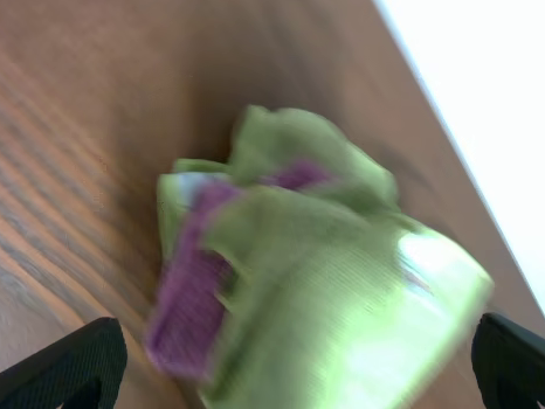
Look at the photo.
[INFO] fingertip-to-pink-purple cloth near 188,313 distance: 10.0 cm.
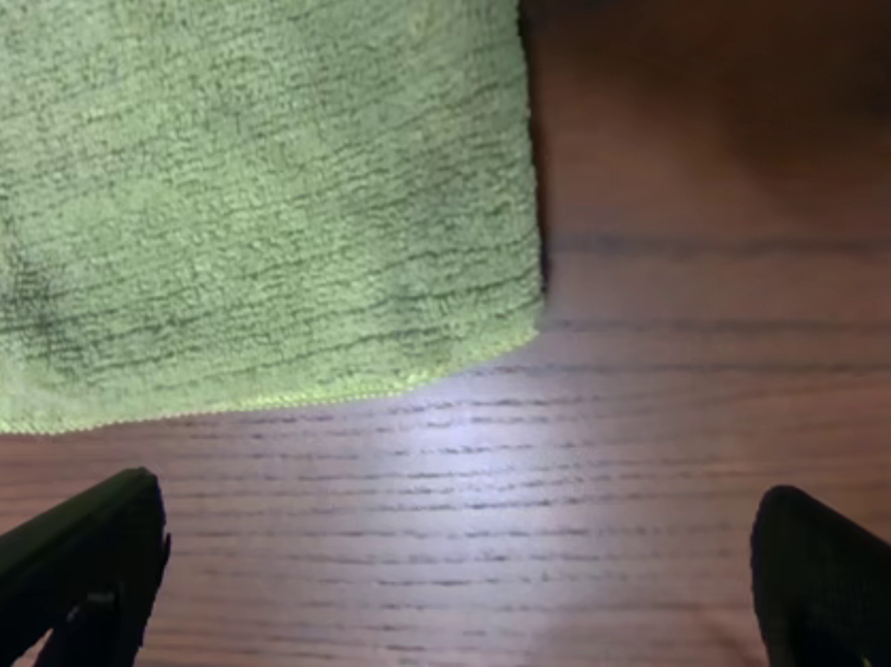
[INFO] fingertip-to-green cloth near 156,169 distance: 11.6 cm.
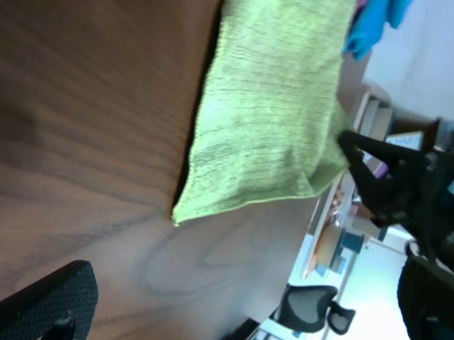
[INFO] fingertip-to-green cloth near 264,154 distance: 22.8 cm.
